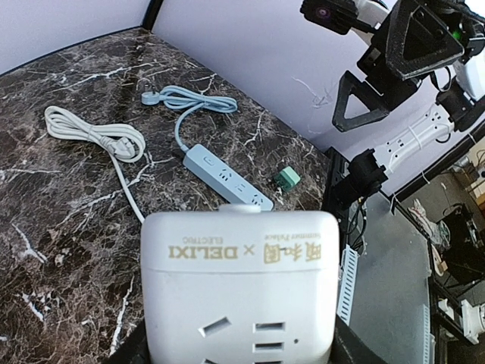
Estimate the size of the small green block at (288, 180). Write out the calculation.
Real size ~ 4.0 cm
Edges: (280, 172), (294, 186)
Size in the image = sqrt((294 - 280)**2 + (186 - 172)**2) = 20 px
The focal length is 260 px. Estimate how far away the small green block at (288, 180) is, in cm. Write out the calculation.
Distance = focal length * real size / size in the image = 260 * 4.0 / 20 = 52.0 cm
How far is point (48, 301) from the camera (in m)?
0.22
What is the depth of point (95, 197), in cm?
33.0
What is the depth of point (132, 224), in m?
0.34
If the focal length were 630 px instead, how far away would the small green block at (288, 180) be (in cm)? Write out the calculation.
Distance = focal length * real size / size in the image = 630 * 4.0 / 20 = 126.0 cm
